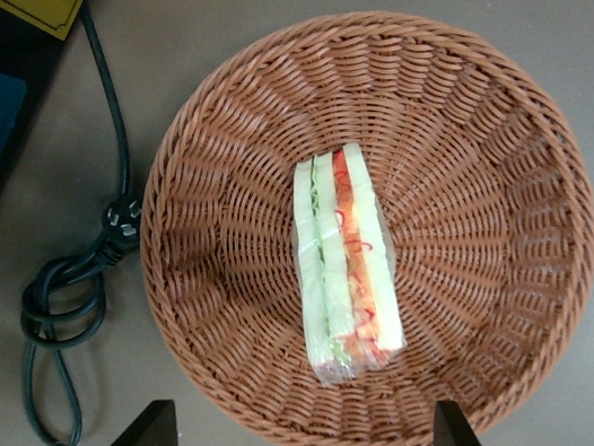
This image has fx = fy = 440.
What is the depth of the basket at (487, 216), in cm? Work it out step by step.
Physical size ~ 29.1 cm
Opposite edges: (156, 317), (579, 154)
Size in pixels = sqrt((579 - 156)**2 + (317 - 154)**2) = 453 px
Distance = focal length * physical size / size in pixels = 440 * 29.1 / 453 = 28.3 cm
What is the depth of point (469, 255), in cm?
31.5
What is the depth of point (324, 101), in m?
0.308
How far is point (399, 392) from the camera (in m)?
0.333
